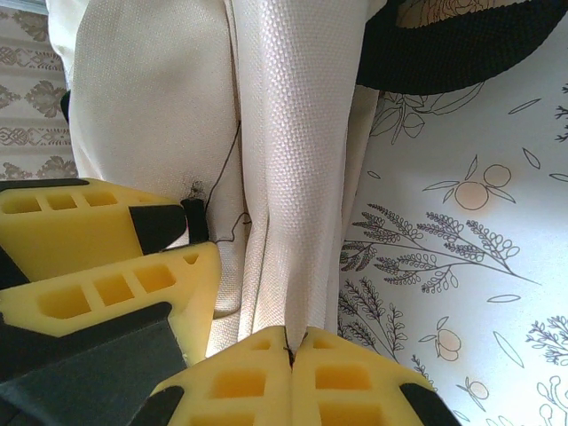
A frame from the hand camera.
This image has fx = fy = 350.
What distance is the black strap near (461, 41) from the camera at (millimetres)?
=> Looks like 116 millimetres.
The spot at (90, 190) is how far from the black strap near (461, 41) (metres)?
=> 0.140 metres
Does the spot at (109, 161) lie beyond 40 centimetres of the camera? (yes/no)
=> No.
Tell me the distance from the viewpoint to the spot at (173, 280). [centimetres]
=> It's roughly 10.2 centimetres from the lens.
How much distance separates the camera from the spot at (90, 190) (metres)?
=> Approximately 0.126 metres.
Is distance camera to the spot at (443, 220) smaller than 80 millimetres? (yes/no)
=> No.
